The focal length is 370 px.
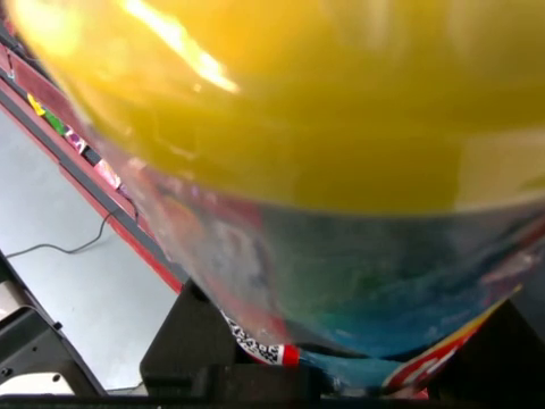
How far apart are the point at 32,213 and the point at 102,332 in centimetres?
62.1

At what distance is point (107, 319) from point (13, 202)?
698 millimetres

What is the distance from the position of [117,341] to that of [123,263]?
0.918 ft

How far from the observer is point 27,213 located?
1561 millimetres

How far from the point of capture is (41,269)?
143.0cm

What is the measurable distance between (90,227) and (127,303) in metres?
0.362

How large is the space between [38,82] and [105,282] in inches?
39.99

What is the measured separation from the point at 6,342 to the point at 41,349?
0.038m

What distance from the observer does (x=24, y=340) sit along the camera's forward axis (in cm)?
45.6

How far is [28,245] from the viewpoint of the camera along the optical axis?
1481 mm

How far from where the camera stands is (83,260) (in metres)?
1.429

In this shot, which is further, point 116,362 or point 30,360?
point 116,362

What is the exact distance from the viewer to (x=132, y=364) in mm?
1226

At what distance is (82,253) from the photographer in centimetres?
144.4

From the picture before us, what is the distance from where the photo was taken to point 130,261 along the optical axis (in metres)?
1.408

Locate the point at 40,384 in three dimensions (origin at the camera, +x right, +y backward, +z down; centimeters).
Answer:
(-24.8, -41.7, 19.3)

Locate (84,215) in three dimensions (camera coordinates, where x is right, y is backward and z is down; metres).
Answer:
(-0.739, -1.524, 0.042)

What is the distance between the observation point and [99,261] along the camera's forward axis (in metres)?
1.420

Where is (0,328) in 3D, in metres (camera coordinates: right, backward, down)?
(-0.317, -0.457, 0.146)
